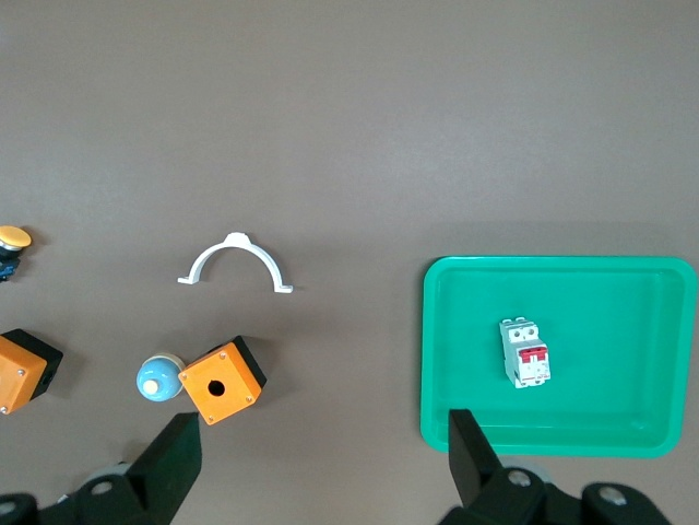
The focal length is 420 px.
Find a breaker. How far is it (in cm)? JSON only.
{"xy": [525, 350], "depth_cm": 49.1}
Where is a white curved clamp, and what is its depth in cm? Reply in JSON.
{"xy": [236, 240], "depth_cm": 55.1}
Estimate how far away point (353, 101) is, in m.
0.529
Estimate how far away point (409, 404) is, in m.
0.584
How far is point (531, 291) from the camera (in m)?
0.549
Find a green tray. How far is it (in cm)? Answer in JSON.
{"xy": [613, 316], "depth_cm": 54.8}
